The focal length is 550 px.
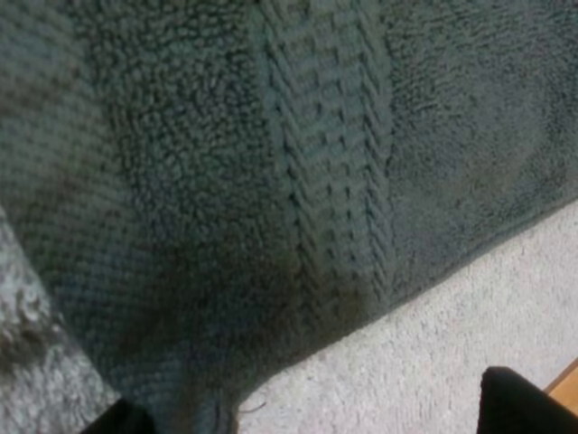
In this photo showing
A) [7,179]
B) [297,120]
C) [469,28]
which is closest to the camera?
[7,179]

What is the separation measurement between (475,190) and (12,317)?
0.120 meters

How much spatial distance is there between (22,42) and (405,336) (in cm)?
13.6

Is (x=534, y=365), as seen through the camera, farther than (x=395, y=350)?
Yes

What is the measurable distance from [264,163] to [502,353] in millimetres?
164

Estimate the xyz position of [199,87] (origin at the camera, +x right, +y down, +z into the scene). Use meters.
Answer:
(-0.017, -0.023, 0.090)

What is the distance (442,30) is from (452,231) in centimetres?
5.3

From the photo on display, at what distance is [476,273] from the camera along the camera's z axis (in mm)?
189

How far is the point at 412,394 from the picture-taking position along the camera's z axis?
18.8cm

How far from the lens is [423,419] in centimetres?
20.0

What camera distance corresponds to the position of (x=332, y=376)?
0.154 metres

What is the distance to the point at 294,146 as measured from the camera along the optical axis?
0.104m

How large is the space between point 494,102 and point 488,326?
96 millimetres

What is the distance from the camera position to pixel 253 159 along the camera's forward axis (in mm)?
101

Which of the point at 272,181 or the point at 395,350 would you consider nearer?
the point at 272,181

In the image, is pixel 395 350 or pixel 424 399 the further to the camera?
pixel 424 399

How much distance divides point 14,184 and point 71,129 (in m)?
0.010

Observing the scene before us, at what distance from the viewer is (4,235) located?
76mm

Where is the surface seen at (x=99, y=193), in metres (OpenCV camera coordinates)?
(-0.029, -0.005, 0.080)

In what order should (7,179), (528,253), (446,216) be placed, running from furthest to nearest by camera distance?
(528,253), (446,216), (7,179)

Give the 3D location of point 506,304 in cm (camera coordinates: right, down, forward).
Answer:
(7.9, 3.0, 21.3)

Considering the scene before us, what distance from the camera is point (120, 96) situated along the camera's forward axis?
7.7 centimetres

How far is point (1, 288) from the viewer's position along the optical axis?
0.270ft
